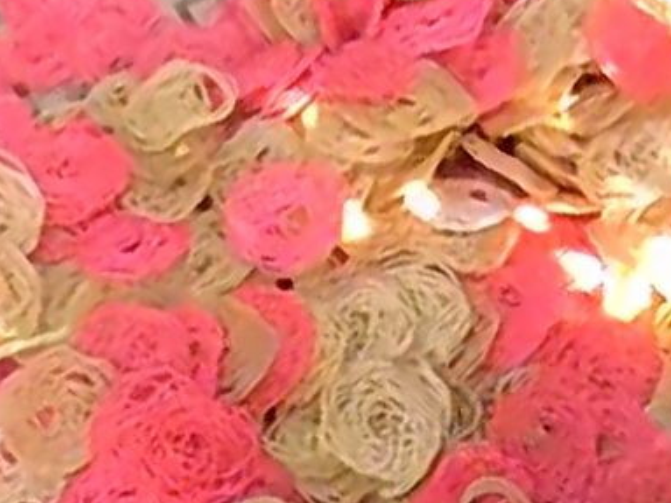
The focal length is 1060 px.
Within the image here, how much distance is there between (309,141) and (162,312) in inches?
5.24

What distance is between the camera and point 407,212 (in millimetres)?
604

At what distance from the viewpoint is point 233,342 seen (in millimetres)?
557

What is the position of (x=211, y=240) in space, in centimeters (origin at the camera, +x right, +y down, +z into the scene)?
(-7.0, -0.5, 59.9)

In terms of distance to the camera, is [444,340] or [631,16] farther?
[631,16]

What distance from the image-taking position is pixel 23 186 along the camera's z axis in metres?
0.620

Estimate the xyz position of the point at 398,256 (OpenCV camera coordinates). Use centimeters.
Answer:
(3.5, 0.3, 59.6)

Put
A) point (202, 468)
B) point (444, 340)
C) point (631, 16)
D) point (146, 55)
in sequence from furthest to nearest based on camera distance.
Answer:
1. point (146, 55)
2. point (631, 16)
3. point (444, 340)
4. point (202, 468)

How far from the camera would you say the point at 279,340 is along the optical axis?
55.6cm

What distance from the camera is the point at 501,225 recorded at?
60.9 cm

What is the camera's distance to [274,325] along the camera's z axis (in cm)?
56.2

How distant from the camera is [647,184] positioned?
1.943 ft

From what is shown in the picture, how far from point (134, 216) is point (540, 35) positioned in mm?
258

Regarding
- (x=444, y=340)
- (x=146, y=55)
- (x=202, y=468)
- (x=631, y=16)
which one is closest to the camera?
(x=202, y=468)

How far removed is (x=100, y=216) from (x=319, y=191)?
0.127 meters

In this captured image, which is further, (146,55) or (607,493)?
(146,55)

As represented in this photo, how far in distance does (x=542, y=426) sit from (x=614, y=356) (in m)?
0.059

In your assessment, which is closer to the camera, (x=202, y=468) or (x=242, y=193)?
(x=202, y=468)

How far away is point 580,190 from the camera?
0.603m

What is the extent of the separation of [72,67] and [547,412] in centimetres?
38.2

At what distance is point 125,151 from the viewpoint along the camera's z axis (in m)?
0.637

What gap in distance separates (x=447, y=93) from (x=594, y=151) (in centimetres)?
8.9

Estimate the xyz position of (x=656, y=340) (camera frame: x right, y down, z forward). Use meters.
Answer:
(0.176, 0.049, 0.579)
